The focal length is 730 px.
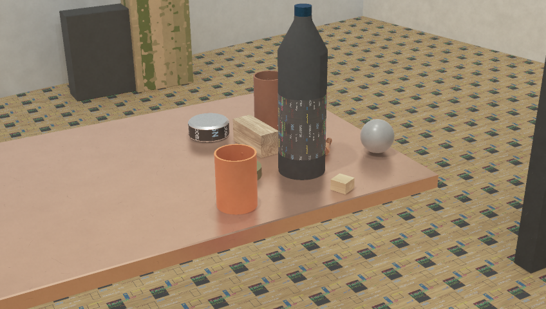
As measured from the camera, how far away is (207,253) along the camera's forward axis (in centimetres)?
115.2

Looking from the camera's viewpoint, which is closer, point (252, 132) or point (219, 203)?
point (219, 203)

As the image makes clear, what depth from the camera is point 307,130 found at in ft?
4.22

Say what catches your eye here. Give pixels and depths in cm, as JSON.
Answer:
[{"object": "bottle", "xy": [302, 98], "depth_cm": 126.2}, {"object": "block", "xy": [342, 183], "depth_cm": 127.2}, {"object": "mug", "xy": [266, 97], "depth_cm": 150.6}, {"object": "ball", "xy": [376, 136], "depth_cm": 139.2}]

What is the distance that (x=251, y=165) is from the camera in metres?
1.19

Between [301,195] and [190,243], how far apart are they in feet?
0.78

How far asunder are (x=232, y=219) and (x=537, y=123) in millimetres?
1521

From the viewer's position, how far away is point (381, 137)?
139.2 cm

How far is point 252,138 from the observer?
1426mm

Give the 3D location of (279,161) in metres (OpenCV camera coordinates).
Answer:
(0.011, 0.013, 1.349)

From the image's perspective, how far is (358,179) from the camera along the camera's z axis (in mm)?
1327

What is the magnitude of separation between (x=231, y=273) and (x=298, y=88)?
56.49 inches

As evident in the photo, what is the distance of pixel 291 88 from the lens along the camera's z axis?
4.132 ft

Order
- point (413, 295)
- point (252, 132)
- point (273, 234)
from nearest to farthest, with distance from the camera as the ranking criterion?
point (273, 234)
point (252, 132)
point (413, 295)

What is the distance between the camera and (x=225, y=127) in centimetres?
149.0

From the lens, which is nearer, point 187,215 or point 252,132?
point 187,215

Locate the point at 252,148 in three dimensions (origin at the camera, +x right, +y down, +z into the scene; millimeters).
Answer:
(-34, -10, 1221)

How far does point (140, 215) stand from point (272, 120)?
1.381 feet
